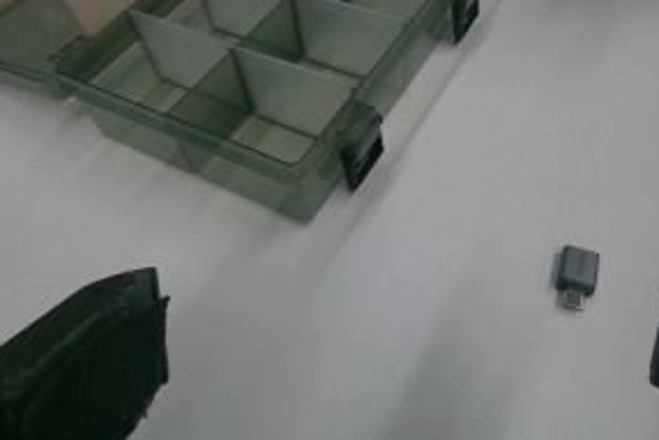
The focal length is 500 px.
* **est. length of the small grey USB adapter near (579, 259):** 24mm
